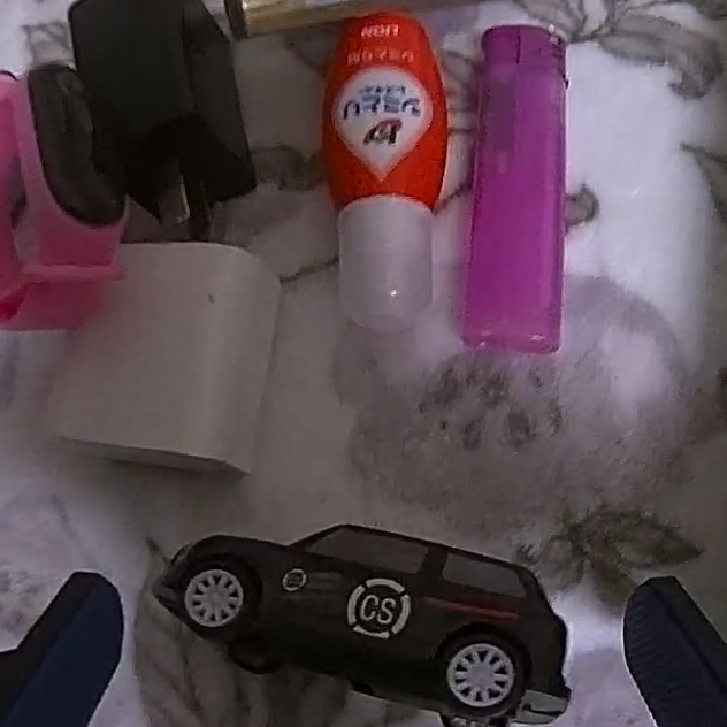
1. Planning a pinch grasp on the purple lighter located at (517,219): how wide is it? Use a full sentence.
The real width of the purple lighter located at (517,219) is roughly 1.9 cm.
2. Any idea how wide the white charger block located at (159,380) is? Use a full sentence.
The breadth of the white charger block located at (159,380) is about 4.1 cm.
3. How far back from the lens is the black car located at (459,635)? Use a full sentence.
The black car located at (459,635) sits 10.2 cm from the camera.
